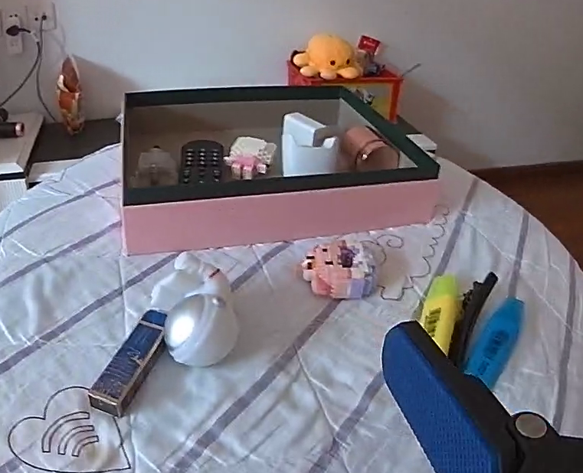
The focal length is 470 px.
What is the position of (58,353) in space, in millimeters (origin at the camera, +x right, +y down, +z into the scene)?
(-144, 78, 268)

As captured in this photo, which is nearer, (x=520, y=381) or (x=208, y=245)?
(x=520, y=381)

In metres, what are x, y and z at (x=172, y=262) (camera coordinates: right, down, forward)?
(-0.093, 0.021, 0.363)

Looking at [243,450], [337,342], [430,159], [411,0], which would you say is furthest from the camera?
[411,0]

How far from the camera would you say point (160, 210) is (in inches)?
13.80

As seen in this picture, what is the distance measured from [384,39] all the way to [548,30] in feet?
3.000

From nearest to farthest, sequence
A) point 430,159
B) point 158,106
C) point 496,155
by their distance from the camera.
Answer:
1. point 430,159
2. point 158,106
3. point 496,155

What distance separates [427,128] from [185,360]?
1.762m

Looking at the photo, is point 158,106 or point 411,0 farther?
point 411,0

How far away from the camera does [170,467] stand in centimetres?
22.1

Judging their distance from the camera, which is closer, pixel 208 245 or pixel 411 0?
pixel 208 245

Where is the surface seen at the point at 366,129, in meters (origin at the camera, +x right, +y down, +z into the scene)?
(0.084, -0.113, 0.499)

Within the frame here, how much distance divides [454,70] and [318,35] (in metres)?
0.699

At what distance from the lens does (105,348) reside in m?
0.280

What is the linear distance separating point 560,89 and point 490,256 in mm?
2094

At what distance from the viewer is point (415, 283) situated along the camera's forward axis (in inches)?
14.50

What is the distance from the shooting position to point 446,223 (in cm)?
44.3

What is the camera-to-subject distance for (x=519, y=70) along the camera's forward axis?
6.029 ft

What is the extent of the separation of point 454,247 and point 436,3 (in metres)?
1.473

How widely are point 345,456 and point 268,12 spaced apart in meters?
1.402

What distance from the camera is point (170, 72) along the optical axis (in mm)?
1378

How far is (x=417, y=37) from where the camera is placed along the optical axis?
1.593 m

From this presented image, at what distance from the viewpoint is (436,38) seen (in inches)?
63.93
